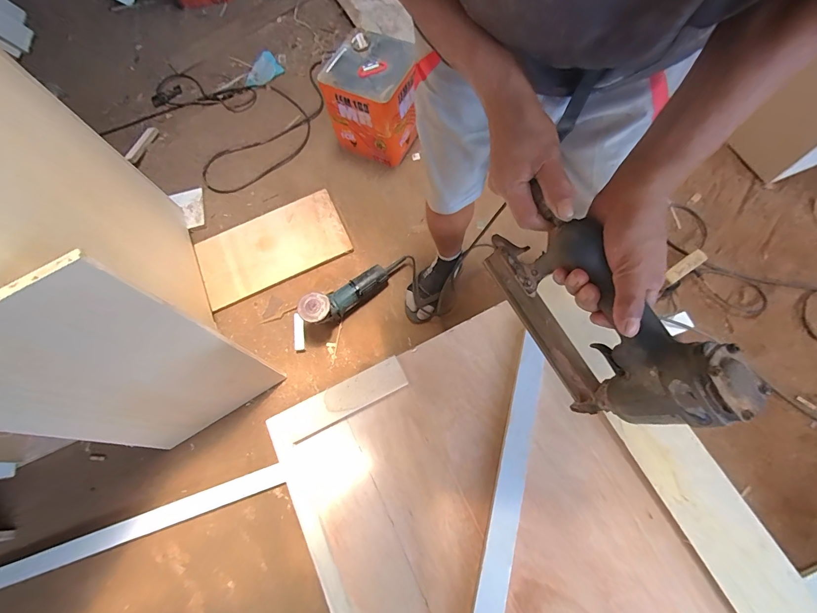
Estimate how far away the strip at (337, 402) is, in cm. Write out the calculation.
Edges: (272, 444), (400, 363)
Real size ≈ 24.9 cm
Size in the image = √((400 - 272)² + (444 - 363)²) = 151 px
Focal length ≈ 360 px
Depth = focal length × real size / size in the image = 360 × 24.9 / 151 = 59.4 cm
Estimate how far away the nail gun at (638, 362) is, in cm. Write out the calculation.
Edges: (492, 235), (709, 428)
Real size ≈ 29.3 cm
Size in the image = √((709 - 492)² + (428 - 235)²) = 290 px
Depth = focal length × real size / size in the image = 360 × 29.3 / 290 = 36.4 cm
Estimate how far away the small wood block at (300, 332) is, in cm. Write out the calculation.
Edges: (298, 313), (299, 352)
Real size ≈ 11.0 cm
Size in the image = √((299 - 298)² + (352 - 313)²) = 39 px
Depth = focal length × real size / size in the image = 360 × 11.0 / 39 = 101.5 cm
